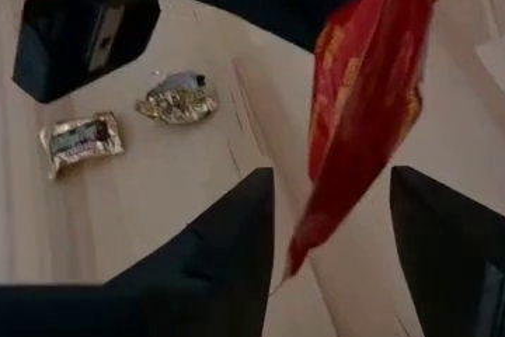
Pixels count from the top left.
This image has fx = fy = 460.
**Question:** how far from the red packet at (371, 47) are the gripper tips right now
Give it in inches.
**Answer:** 1.5

